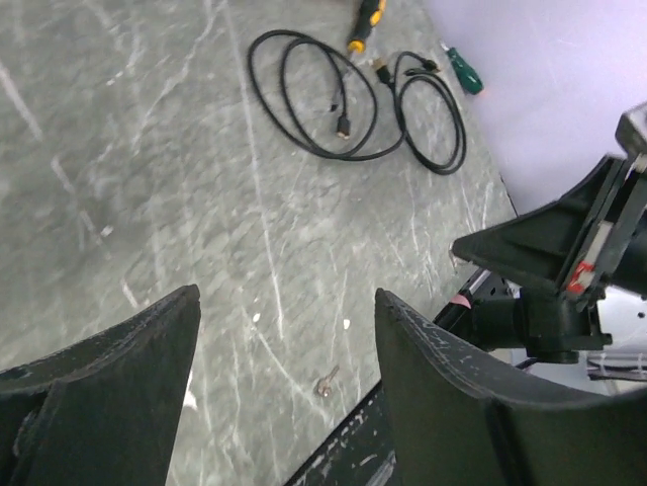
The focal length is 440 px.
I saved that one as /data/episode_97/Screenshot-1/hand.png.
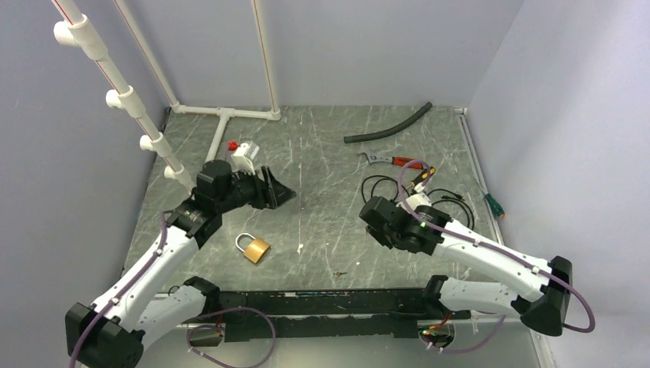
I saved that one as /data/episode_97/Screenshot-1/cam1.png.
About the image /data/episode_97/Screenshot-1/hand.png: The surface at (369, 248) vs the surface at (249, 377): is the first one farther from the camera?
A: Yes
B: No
A
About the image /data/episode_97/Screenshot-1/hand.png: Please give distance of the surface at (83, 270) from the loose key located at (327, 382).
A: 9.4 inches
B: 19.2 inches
A
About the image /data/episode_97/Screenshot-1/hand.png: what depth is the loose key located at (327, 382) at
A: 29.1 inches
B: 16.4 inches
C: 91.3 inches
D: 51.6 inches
B
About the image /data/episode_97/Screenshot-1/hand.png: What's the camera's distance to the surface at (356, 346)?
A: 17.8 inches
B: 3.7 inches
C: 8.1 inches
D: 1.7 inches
A
